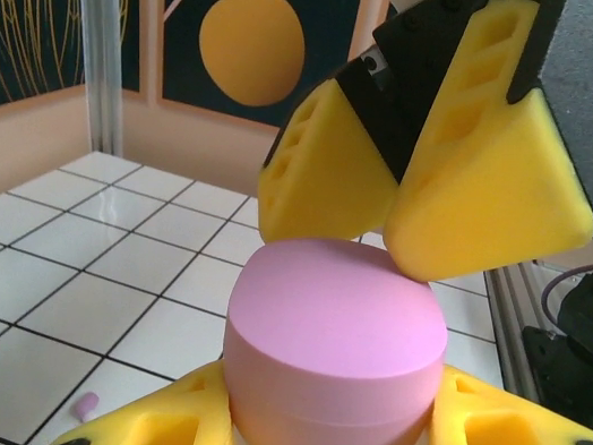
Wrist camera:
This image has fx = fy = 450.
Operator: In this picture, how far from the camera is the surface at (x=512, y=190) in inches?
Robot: From the viewpoint of this photo, the surface at (x=512, y=190) is 3.2 inches away.
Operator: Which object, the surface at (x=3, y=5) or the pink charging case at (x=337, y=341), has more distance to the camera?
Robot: Between the pink charging case at (x=337, y=341) and the surface at (x=3, y=5), the one that lies farther from the camera is the surface at (x=3, y=5).
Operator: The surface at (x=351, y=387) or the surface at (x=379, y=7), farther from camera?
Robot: When the surface at (x=351, y=387) and the surface at (x=379, y=7) are compared by camera distance, the farther is the surface at (x=379, y=7).
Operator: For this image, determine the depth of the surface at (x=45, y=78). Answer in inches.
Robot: The depth at the surface at (x=45, y=78) is 27.3 inches.
